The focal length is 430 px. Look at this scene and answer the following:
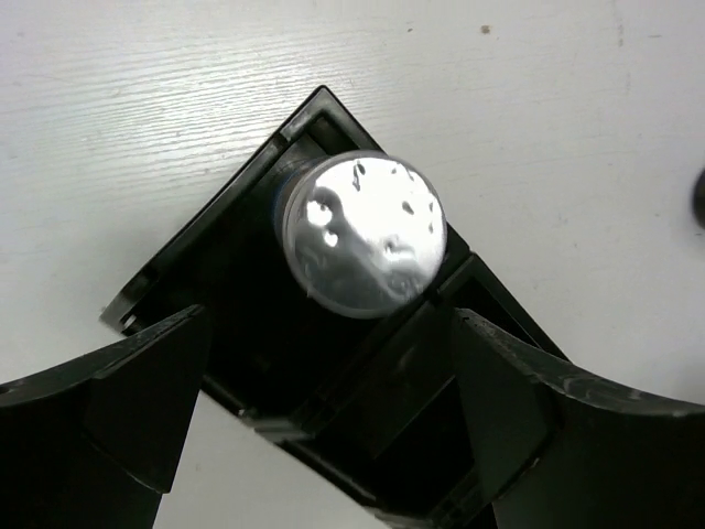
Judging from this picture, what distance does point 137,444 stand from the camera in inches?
3.89

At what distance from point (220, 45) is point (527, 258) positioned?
26.8 centimetres

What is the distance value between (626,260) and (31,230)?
0.445 meters

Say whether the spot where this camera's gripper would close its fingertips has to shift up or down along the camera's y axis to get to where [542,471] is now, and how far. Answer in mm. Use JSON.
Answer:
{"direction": "down", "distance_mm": 21}

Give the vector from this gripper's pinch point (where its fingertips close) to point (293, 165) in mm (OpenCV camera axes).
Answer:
(-20, -67, 63)

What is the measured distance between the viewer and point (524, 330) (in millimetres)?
262

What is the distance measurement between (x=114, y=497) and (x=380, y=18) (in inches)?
11.49

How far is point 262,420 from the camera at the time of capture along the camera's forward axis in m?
0.257

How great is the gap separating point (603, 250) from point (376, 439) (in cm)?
24.3

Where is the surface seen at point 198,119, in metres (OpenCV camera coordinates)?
(-0.090, -0.093, 0.268)

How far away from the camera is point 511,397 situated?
9.4 cm

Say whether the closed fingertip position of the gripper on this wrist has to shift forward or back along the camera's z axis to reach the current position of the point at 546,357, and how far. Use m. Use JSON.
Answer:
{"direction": "back", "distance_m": 0.052}

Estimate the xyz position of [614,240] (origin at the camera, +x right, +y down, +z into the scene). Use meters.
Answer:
(0.226, -0.023, 0.359)

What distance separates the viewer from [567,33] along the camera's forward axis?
0.309 metres

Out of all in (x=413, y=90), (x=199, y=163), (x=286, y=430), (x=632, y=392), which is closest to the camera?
(x=632, y=392)

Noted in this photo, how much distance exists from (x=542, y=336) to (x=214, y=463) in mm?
250

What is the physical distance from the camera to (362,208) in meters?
0.149

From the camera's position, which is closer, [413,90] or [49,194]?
[49,194]

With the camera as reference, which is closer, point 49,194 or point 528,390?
point 528,390

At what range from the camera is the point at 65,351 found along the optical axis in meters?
0.281

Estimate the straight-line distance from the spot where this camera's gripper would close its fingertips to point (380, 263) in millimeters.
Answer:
26

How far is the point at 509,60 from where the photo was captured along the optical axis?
30.4 cm

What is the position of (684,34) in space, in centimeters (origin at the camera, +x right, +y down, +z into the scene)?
(26.2, -18.0, 33.1)

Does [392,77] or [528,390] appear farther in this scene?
[392,77]

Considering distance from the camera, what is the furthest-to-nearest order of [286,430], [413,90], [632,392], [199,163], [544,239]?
1. [544,239]
2. [413,90]
3. [199,163]
4. [286,430]
5. [632,392]

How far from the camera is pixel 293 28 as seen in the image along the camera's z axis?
268mm

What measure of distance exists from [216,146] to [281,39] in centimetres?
7.8
